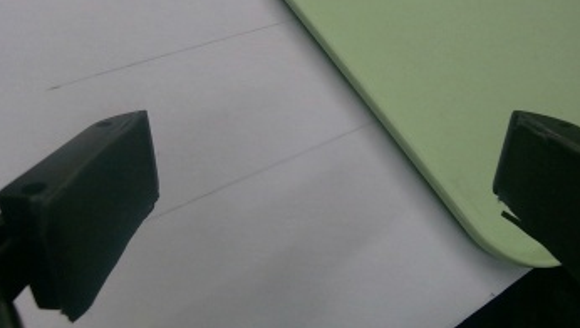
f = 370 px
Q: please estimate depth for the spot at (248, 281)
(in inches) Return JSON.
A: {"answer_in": 7}
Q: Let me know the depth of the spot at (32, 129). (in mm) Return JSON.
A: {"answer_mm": 191}
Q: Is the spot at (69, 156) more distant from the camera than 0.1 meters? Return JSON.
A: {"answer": false}
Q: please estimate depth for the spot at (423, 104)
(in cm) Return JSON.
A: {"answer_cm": 22}
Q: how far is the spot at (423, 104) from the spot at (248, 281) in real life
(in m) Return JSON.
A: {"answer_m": 0.14}
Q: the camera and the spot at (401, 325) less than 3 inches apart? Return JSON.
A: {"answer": false}
